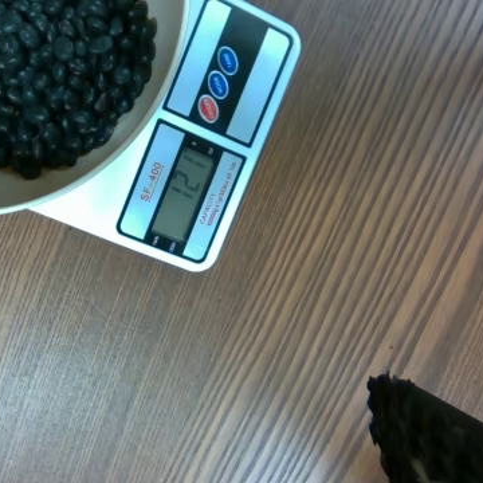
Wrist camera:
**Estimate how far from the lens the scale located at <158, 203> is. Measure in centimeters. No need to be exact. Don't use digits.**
twenty-five centimetres

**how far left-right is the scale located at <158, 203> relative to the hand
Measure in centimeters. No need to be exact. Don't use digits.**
left one centimetre

